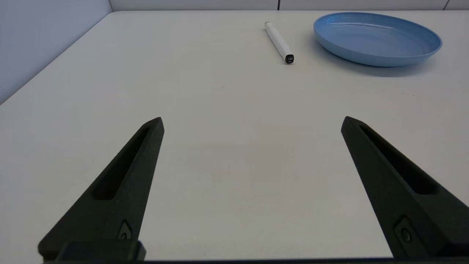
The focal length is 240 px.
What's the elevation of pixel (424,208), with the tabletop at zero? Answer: It's 0.112 m up.
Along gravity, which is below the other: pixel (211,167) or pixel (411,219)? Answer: Pixel (211,167) is lower.
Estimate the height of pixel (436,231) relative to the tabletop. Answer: It's 0.112 m up.
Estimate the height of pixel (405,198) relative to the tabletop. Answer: Its height is 0.108 m.
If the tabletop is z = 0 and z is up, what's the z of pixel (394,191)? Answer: Its height is 0.105 m.
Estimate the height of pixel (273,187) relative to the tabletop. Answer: It's 0.000 m up.
